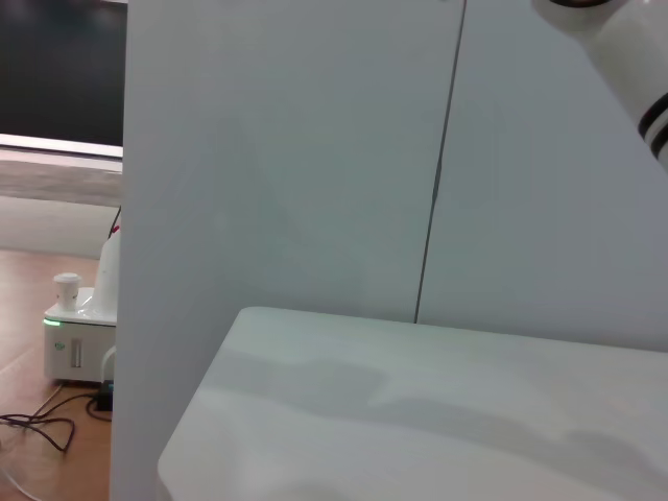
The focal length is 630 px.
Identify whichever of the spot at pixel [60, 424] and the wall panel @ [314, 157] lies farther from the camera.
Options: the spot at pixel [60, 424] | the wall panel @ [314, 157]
the spot at pixel [60, 424]
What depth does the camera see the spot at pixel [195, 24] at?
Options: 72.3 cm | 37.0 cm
72.3 cm
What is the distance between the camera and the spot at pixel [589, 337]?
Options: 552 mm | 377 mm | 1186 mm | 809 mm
809 mm
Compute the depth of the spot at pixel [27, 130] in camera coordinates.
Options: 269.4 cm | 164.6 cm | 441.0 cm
441.0 cm
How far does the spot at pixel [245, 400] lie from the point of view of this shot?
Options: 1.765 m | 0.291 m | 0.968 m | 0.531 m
0.531 m
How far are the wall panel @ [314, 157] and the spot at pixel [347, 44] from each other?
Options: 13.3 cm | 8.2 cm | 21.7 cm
13.3 cm
